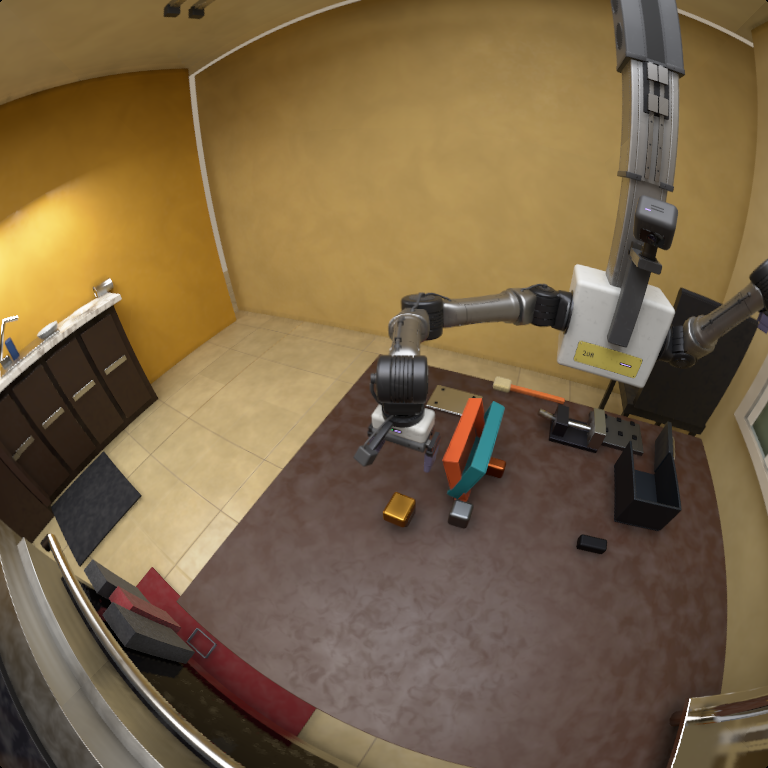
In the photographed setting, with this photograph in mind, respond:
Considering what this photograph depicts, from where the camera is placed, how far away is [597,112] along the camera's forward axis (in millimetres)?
1058

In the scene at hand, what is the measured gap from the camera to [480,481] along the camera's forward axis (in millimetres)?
722

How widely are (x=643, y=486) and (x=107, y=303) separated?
280.7 centimetres

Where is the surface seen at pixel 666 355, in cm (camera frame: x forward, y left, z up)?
(66.7, -78.6, 7.9)

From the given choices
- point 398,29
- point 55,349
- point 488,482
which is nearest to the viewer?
point 488,482

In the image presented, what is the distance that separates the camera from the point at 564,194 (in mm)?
1463

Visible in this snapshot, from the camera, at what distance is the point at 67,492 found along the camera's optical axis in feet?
4.76

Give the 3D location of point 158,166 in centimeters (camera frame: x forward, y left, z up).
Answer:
(180.8, 185.6, 179.1)

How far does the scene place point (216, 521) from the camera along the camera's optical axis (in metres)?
1.44

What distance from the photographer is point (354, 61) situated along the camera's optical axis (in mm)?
1386

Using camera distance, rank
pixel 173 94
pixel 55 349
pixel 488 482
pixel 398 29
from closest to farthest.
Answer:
pixel 488 482 < pixel 398 29 < pixel 55 349 < pixel 173 94

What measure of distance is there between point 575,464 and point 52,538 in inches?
57.57

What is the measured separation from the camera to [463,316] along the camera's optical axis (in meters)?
0.76

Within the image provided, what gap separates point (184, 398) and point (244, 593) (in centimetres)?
215.9

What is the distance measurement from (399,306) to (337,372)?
2.296 feet

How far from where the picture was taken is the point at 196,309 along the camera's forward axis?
8.845 ft

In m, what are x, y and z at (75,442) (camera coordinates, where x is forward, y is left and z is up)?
(1.541, 2.170, -0.412)

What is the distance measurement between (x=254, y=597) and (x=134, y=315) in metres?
2.60

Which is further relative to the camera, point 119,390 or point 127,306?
point 127,306

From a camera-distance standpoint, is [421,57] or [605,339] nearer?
[605,339]

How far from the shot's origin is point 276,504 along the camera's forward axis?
0.70 meters

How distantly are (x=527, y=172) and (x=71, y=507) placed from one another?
141.41 inches

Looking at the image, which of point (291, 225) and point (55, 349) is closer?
point (55, 349)
